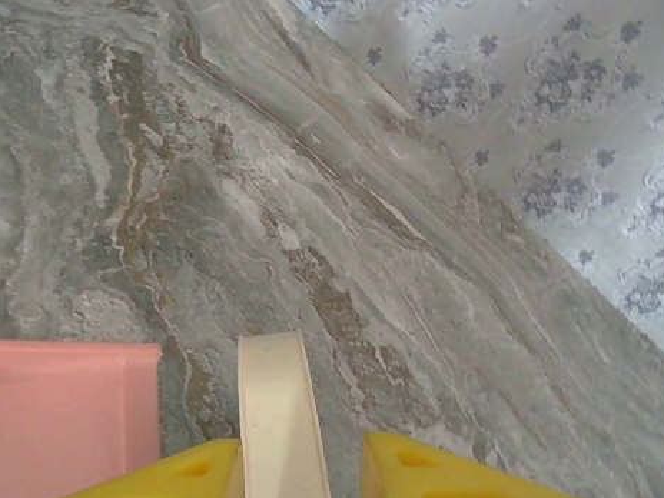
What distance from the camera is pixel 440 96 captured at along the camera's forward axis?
43.6 centimetres

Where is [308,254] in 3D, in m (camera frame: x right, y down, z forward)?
(-0.014, 0.003, 0.318)

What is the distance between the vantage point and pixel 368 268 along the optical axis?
0.34 metres

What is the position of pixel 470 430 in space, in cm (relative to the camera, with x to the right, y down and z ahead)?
(7.7, 10.1, 31.7)

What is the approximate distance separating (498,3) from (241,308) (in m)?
0.27

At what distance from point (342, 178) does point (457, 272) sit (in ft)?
0.33

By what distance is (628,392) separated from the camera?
0.42 meters

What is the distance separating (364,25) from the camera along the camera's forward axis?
0.43m

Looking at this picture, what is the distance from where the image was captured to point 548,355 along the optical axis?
0.39 meters

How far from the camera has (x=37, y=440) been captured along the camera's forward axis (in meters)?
0.20

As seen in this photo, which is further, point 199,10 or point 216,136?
point 199,10

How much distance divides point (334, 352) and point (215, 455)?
0.21 meters

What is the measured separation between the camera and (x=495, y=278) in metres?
0.40

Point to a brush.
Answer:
[281, 437]

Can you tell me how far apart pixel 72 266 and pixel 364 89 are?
27.3 cm

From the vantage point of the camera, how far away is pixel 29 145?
0.837 feet

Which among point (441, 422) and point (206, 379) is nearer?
point (206, 379)
